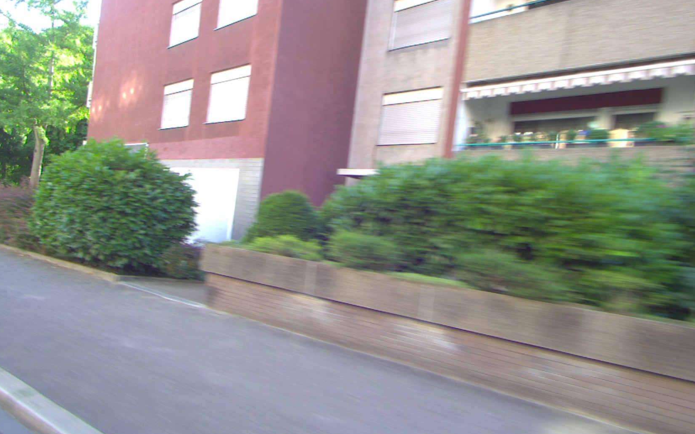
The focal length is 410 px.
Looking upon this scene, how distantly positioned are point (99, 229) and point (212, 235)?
4724 millimetres

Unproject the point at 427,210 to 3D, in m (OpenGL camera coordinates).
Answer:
(0.92, 0.07, -4.84)

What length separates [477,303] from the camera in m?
4.18

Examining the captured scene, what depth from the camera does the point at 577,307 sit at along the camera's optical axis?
4.18 metres

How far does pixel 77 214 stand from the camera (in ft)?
23.8

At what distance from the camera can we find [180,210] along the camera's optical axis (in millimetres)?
8297

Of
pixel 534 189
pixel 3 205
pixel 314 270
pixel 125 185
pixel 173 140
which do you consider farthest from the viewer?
pixel 173 140

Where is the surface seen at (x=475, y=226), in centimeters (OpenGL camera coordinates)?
(137, -10, -451)

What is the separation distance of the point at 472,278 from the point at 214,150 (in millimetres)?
9711

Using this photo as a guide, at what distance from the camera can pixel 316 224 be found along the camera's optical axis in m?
6.66

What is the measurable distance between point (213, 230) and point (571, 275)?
9631 millimetres

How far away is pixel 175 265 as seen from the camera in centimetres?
805

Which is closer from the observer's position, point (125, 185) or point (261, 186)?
point (125, 185)

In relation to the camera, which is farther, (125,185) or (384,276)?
(125,185)

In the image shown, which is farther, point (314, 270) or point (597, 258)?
point (314, 270)

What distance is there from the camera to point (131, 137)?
15986 millimetres

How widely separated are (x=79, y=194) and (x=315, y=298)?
5.15 meters

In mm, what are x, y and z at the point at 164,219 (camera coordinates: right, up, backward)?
(-3611, -55, -8003)

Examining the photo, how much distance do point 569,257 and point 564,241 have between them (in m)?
0.15

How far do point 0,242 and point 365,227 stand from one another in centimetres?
959

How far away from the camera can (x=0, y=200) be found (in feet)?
29.3

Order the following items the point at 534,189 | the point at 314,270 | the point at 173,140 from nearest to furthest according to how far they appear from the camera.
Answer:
the point at 534,189, the point at 314,270, the point at 173,140

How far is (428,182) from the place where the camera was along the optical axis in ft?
16.4
